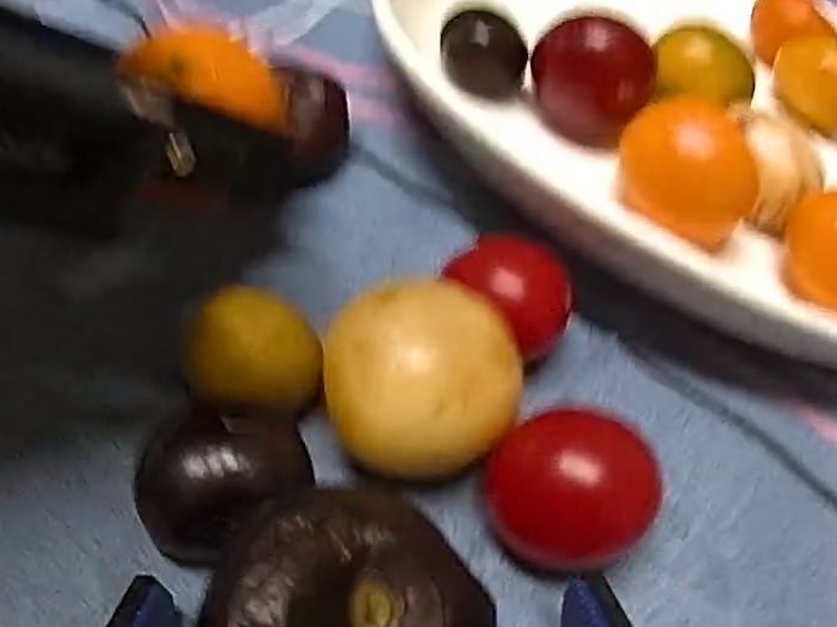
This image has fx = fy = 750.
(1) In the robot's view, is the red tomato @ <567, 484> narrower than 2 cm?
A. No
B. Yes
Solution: A
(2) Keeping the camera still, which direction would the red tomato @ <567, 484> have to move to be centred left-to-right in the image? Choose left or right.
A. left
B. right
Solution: A
